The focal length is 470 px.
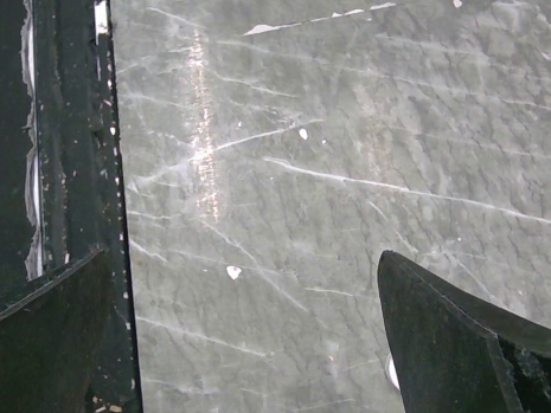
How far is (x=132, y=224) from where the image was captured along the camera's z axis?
0.328 metres

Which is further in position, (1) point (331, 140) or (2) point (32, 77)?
(2) point (32, 77)

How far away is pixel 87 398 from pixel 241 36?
27.8cm

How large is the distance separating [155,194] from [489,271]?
0.749 ft

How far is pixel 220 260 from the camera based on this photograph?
0.317 metres

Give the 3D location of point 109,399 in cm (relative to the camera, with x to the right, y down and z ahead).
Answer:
(-11.1, 12.9, 30.7)

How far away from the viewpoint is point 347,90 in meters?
0.327

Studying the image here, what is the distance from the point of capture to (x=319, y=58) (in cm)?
33.4

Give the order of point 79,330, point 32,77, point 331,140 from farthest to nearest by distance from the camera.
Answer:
point 32,77 → point 331,140 → point 79,330

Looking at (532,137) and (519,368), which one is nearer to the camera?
(519,368)

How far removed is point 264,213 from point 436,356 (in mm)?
224

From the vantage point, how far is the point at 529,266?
29.5 centimetres

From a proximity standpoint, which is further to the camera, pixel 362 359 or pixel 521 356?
pixel 362 359

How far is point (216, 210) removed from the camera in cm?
32.3

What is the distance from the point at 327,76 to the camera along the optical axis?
331 mm

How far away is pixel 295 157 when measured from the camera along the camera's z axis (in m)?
0.323

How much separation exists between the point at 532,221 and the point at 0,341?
30.3cm

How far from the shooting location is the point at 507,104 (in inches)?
12.34

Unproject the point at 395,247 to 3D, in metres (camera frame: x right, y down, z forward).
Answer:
(0.078, 0.027, 0.306)

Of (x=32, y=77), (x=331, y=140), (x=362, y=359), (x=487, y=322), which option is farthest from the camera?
(x=32, y=77)

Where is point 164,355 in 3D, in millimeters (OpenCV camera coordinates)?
(-75, 100, 310)

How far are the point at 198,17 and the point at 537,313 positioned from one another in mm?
309
